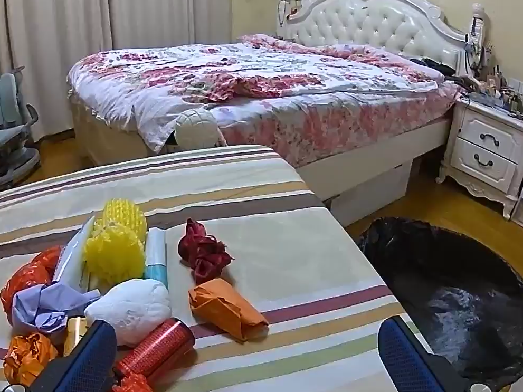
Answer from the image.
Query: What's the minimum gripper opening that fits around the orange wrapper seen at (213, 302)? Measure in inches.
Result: 1.1
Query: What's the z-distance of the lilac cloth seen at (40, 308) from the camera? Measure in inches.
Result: 7.2
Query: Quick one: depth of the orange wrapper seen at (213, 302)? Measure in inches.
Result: 8.3
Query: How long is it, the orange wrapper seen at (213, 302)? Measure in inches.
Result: 2.0
